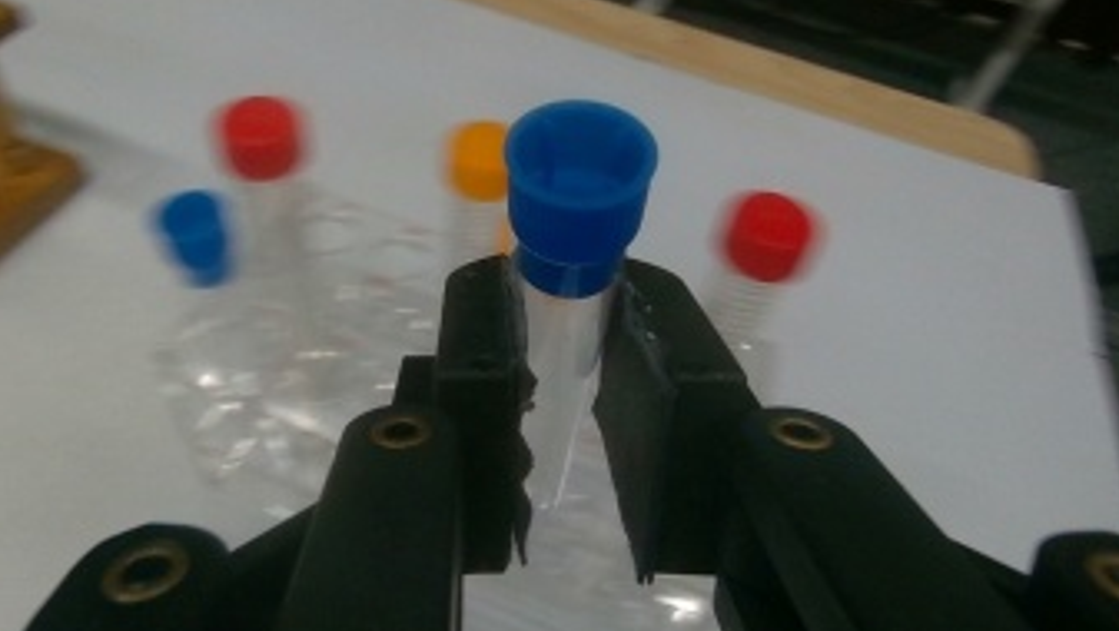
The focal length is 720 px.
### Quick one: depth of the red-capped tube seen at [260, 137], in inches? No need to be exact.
6 inches

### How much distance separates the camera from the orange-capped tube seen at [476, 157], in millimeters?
176 millimeters

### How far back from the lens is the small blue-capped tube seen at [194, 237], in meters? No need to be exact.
0.16 meters

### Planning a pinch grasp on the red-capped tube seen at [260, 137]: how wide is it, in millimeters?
19 millimeters

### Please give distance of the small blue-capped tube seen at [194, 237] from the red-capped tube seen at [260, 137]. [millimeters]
27 millimeters

